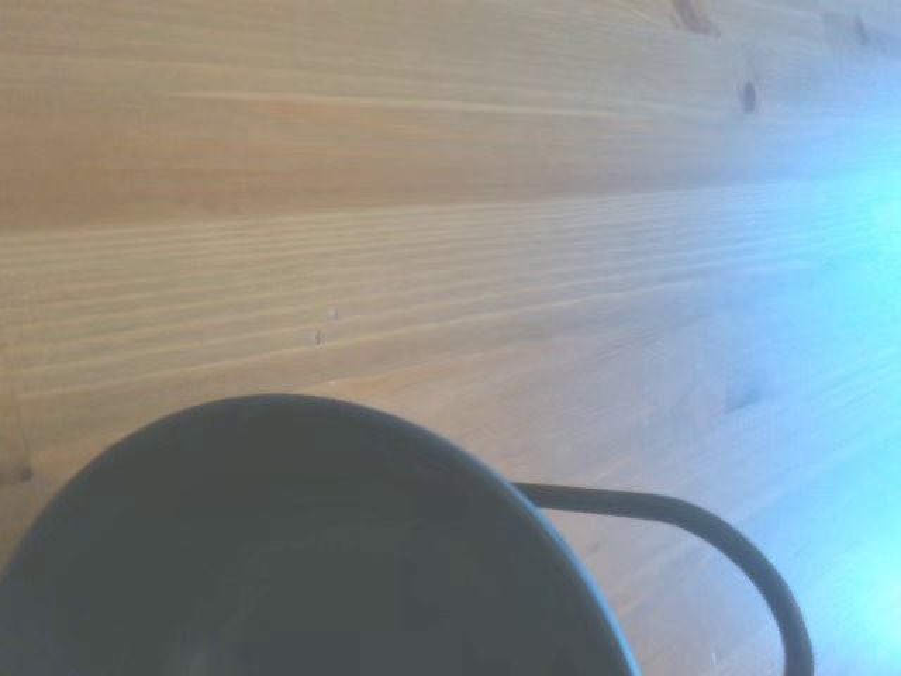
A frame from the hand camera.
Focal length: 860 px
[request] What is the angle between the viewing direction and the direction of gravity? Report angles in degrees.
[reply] 42
